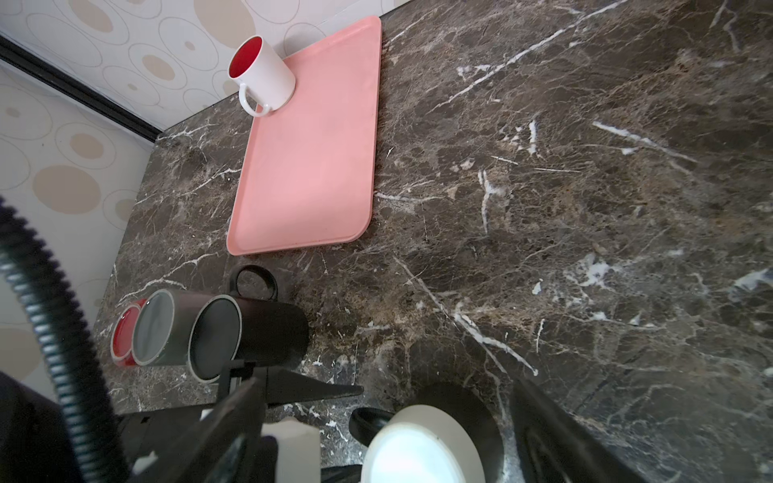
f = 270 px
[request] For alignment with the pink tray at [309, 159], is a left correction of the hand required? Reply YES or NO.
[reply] YES
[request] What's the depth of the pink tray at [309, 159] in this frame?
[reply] 43 centimetres
